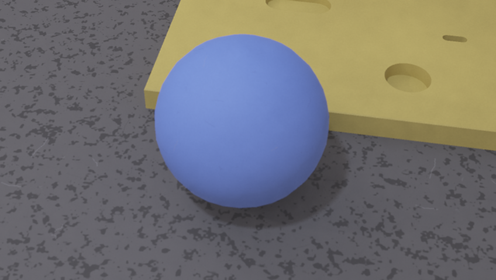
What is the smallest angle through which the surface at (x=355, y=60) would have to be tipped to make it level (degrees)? 0°.
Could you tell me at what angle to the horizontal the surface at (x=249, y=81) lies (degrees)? 23°.
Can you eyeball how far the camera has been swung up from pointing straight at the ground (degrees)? 46°.
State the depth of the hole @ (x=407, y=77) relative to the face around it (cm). 0.7cm.
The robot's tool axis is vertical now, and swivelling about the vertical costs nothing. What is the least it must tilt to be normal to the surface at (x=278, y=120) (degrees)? 50°.
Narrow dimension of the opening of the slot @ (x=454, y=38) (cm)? 0.5cm.
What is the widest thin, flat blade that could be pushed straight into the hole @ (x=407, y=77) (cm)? 2.2cm.
